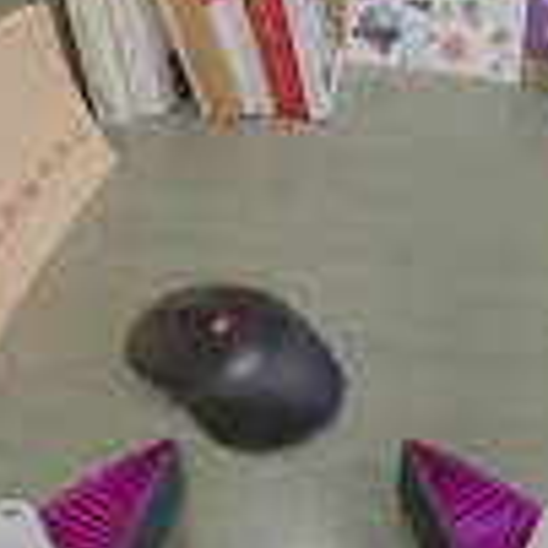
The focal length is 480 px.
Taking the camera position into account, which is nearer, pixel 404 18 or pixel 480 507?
pixel 480 507

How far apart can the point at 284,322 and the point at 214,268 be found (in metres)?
0.093

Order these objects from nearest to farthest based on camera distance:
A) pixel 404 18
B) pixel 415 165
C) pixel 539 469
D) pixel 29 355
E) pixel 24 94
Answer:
pixel 539 469 < pixel 29 355 < pixel 24 94 < pixel 415 165 < pixel 404 18

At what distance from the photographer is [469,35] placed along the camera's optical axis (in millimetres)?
458

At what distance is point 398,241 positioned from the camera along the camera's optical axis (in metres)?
0.296

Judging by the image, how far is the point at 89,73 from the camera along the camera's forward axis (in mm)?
382

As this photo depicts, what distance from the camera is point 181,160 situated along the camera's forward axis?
37.4cm

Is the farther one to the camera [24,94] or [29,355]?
[24,94]

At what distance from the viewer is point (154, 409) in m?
0.223

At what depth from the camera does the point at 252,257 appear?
0.292 m

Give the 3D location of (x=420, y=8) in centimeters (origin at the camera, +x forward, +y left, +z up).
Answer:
(45.2, -16.2, 29.6)

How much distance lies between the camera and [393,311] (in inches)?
10.12

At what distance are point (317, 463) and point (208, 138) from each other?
29.1 cm

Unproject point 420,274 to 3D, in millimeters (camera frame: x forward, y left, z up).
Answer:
(276, -88, 0)

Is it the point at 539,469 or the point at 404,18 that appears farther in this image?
the point at 404,18

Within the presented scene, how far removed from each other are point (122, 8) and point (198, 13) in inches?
2.85

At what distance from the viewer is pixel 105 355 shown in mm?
246

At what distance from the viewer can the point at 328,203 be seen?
32.6 cm

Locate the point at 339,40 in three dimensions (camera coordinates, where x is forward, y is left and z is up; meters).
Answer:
(0.490, -0.073, 0.264)

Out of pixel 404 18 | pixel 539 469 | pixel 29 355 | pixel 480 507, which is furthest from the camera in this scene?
pixel 404 18

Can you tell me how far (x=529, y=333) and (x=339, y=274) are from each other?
118 mm

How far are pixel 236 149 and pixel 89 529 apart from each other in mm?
328

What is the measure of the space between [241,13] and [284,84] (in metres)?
0.073
